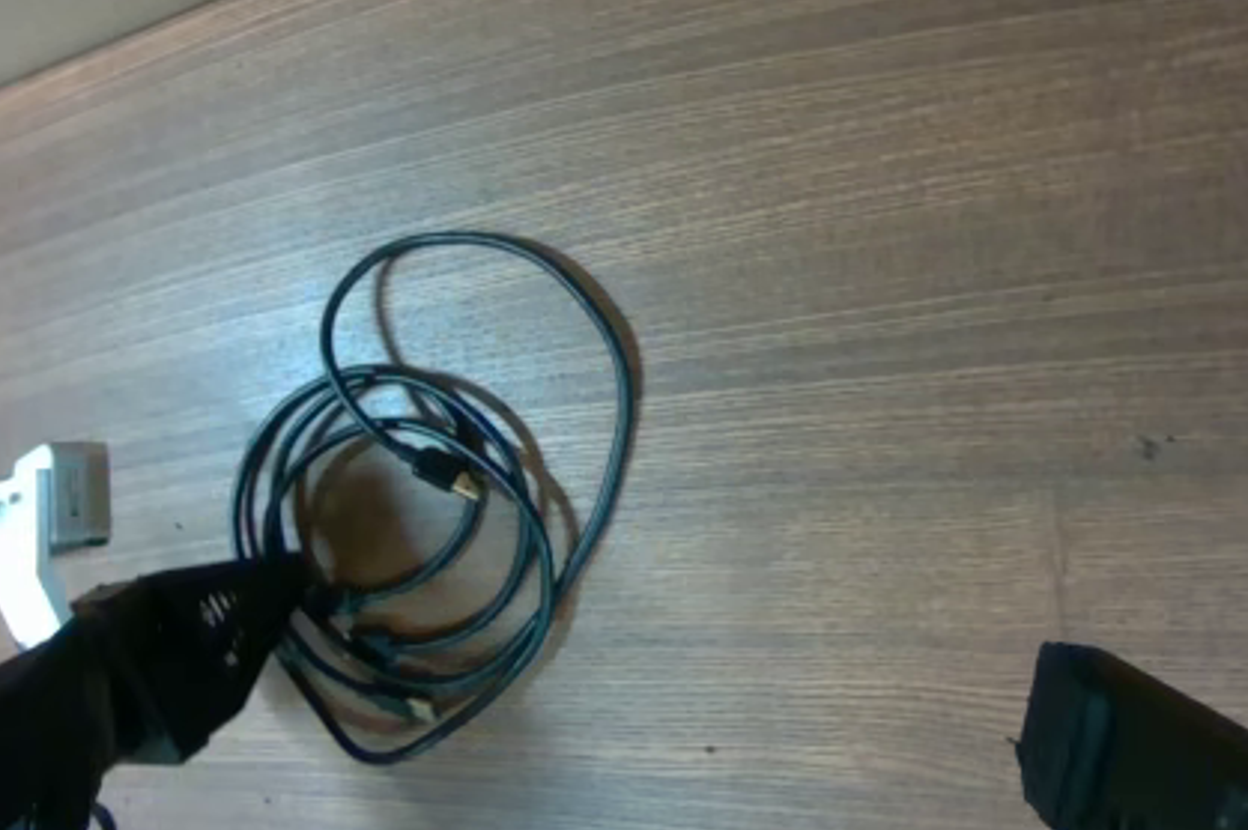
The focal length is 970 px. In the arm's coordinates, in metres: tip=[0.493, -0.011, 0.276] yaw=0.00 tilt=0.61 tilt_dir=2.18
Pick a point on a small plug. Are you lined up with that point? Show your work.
Small plug: pixel (443, 467)
Going straight down, the gripper lands at: (869, 477)
Gap right in the picture ≈ -0.181 m
Gap up in the picture ≈ -0.002 m
Picture right, in the arm's axes = (cos(yaw), sin(yaw)) = (cos(0.00), sin(0.00)) = (1.000, 0.000)
Picture up, in the arm's axes = (-sin(yaw), cos(yaw)) = (0.000, 1.000)
Move = gap right × picture right + gap up × picture up = -0.181 × (1.000, 0.000) + (-0.002) × (0.000, 1.000) = (-0.181, -0.002) m
Target = tip + move = (0.493, -0.011) + (-0.181, -0.002) = (0.312, -0.013) m
Distance to move = √((-0.181)² + (-0.002)²) = 0.181 m
Lined up (within 0.02 m)? 0.181 ≥ 0.02, so no
